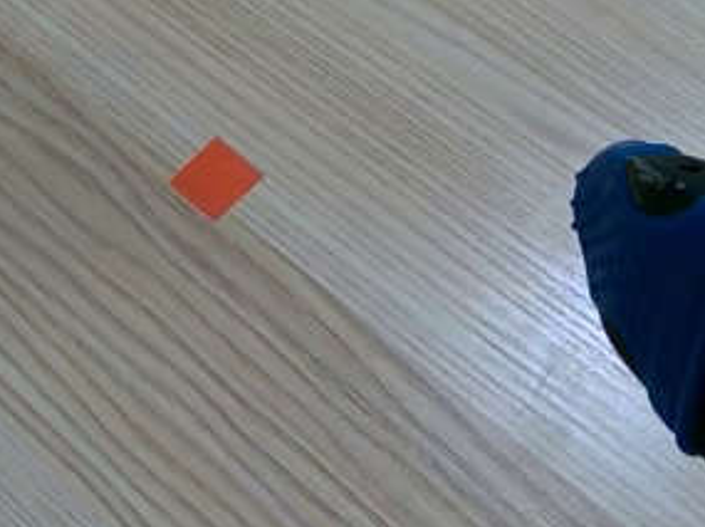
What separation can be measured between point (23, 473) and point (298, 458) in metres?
0.072

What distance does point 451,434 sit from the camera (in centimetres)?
26.5

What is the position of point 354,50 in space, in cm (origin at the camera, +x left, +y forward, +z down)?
(-0.1, 30.0, -6.7)

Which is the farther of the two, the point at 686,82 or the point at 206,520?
the point at 686,82

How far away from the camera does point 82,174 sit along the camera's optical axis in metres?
0.283

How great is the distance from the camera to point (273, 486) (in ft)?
0.850

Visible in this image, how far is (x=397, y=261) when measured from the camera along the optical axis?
0.916ft

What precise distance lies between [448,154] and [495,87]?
28 millimetres

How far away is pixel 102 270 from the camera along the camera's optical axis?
27.4 centimetres

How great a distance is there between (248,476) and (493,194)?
0.106m

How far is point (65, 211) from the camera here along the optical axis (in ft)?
0.918

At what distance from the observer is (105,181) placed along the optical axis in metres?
0.283

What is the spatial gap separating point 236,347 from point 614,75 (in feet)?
0.471

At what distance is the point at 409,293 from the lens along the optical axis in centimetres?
27.6

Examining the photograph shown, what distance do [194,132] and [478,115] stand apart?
0.284ft

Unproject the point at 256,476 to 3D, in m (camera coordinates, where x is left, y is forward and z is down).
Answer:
(0.025, 0.260, 0.055)

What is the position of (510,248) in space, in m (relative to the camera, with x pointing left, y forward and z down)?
(-0.045, 0.282, -0.005)

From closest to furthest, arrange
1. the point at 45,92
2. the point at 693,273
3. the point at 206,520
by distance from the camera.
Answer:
the point at 693,273, the point at 206,520, the point at 45,92

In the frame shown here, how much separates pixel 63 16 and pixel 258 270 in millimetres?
106

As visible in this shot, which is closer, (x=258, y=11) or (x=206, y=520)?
(x=206, y=520)

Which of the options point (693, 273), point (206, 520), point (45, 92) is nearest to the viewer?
point (693, 273)

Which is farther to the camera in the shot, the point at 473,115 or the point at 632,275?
the point at 473,115

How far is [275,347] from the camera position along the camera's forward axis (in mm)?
270
